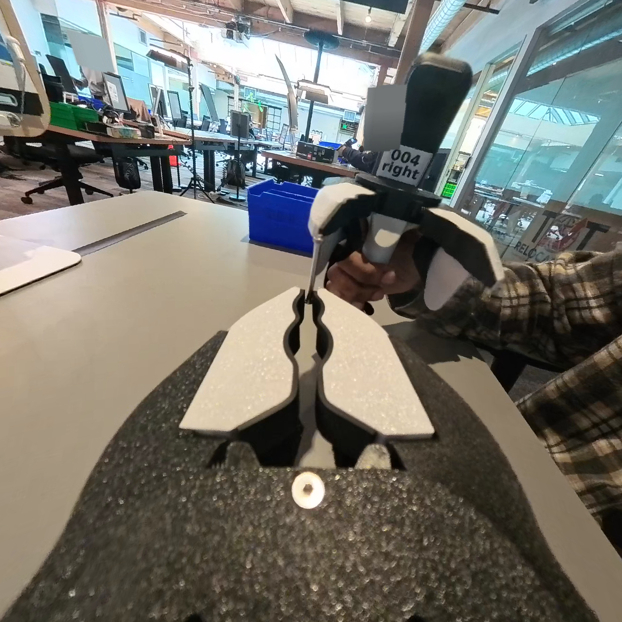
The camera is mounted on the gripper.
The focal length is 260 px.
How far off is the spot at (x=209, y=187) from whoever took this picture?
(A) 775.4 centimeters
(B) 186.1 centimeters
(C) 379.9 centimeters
(C) 379.9 centimeters
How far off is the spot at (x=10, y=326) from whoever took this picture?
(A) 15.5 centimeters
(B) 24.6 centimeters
(B) 24.6 centimeters
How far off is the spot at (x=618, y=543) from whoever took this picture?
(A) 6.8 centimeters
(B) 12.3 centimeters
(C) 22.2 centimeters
(C) 22.2 centimeters
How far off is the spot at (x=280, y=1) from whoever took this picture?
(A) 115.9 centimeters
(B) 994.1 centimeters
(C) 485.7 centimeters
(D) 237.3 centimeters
(C) 485.7 centimeters
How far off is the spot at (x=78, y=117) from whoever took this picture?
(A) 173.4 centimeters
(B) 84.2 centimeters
(A) 173.4 centimeters
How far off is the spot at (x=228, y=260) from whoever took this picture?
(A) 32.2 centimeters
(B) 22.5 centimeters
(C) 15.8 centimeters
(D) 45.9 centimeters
(D) 45.9 centimeters
